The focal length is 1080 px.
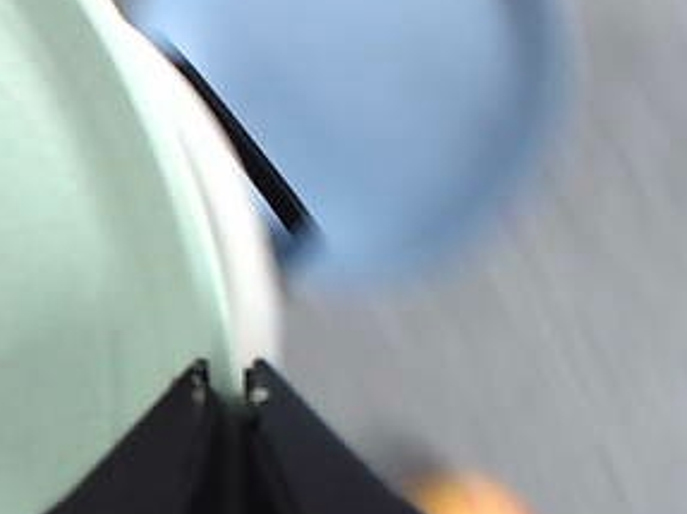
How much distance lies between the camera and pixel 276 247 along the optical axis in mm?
471

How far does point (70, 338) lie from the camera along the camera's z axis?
0.157m

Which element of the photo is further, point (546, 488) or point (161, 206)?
point (546, 488)

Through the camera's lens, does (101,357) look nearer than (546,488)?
Yes

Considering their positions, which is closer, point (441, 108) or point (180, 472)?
point (180, 472)

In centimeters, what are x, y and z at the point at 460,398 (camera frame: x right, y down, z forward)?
(5.5, 6.7, 53.4)

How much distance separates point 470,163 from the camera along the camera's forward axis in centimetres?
45.2

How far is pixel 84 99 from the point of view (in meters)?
0.142

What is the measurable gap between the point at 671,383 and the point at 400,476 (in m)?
0.160

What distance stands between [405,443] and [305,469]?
0.419m

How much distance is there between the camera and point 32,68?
0.145 meters

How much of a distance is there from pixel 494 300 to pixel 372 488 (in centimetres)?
46.6

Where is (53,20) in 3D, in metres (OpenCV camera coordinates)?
(-0.038, -0.031, 0.138)

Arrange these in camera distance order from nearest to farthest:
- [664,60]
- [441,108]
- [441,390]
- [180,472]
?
[180,472] < [441,108] < [441,390] < [664,60]

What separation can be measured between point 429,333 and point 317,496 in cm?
44.5

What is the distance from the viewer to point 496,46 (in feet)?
1.428

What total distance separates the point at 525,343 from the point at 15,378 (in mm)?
420

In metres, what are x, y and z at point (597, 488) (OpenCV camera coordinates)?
(0.119, 0.109, 0.543)

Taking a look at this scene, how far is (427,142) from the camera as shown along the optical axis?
461 millimetres

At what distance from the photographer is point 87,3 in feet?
0.435

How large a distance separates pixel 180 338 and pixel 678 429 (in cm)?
47.1

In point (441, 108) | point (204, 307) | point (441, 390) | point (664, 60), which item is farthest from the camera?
point (664, 60)

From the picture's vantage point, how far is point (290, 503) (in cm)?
9.6
